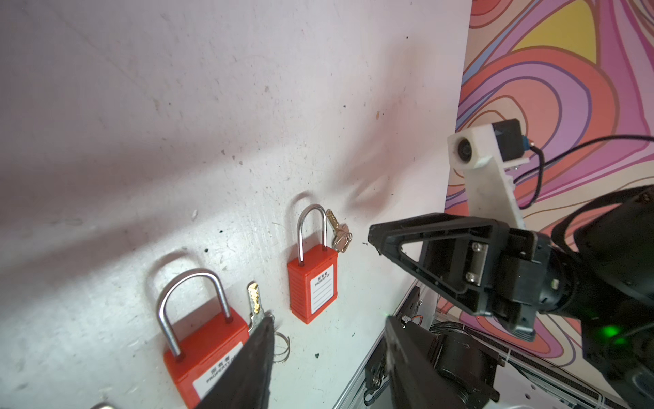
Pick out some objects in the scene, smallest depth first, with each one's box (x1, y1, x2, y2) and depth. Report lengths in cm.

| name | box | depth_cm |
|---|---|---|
| red padlock | [158, 268, 249, 409] | 11.4 |
| small metal key | [247, 281, 266, 332] | 16.2 |
| red padlock | [287, 204, 338, 324] | 17.3 |
| small metal key | [326, 209, 352, 253] | 22.3 |

